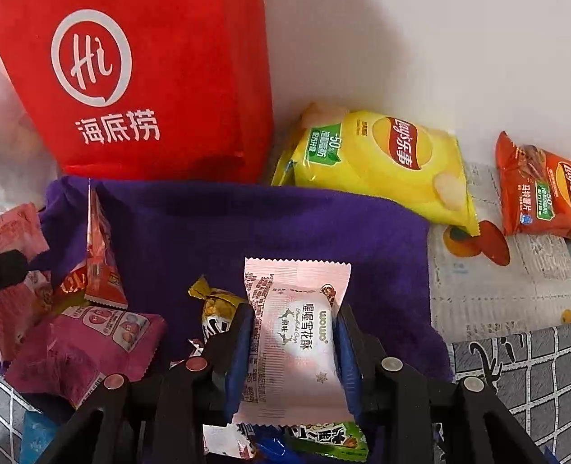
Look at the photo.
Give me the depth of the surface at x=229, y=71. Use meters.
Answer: 0.142 m
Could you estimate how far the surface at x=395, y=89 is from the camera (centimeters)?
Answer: 23.9 cm
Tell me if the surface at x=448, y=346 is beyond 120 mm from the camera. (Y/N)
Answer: Y
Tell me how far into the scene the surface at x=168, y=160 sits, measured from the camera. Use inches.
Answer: 8.1 in
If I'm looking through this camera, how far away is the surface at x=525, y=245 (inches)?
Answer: 8.6 in
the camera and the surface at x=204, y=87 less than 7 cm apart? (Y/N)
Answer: N
